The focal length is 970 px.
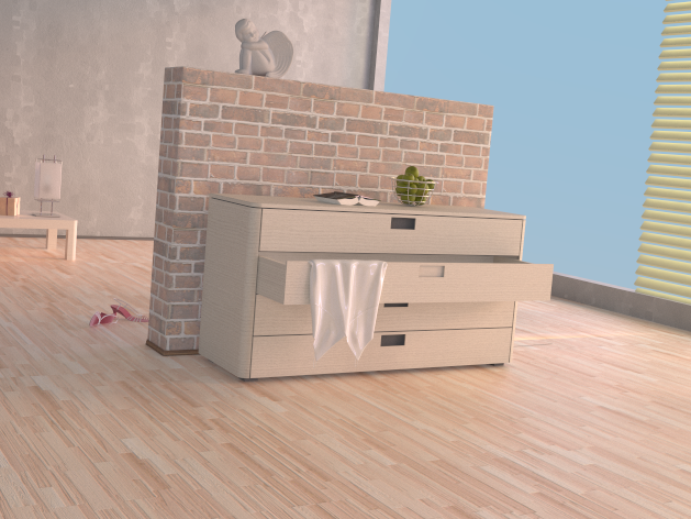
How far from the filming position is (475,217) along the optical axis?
371 centimetres

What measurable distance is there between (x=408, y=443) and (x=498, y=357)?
1.16 meters

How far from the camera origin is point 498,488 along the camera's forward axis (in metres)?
2.46

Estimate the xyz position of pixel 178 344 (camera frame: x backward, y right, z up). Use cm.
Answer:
(-368, -62, -31)

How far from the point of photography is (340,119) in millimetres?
3874

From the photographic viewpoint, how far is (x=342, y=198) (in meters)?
3.51

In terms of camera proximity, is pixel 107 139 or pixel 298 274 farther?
pixel 107 139

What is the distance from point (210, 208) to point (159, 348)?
0.56m

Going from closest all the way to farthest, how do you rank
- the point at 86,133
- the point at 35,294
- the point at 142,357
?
the point at 142,357 → the point at 35,294 → the point at 86,133

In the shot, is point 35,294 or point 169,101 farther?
point 35,294

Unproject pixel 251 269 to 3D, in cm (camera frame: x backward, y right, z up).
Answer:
(-329, -31, -3)

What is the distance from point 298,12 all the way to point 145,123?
4.95 feet

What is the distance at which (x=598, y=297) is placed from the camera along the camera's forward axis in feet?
18.7

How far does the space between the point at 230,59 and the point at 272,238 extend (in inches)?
175

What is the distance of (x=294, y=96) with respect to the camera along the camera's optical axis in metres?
3.77

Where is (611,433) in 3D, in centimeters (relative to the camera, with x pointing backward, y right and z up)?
(-302, 84, -55)

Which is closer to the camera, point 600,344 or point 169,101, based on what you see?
point 169,101

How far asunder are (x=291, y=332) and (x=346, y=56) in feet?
16.2

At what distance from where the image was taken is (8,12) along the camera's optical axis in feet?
21.9

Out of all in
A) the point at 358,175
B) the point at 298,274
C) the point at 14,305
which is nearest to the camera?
the point at 298,274

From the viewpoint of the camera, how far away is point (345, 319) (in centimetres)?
320

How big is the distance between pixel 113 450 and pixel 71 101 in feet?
15.9

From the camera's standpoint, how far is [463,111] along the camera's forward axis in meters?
4.16
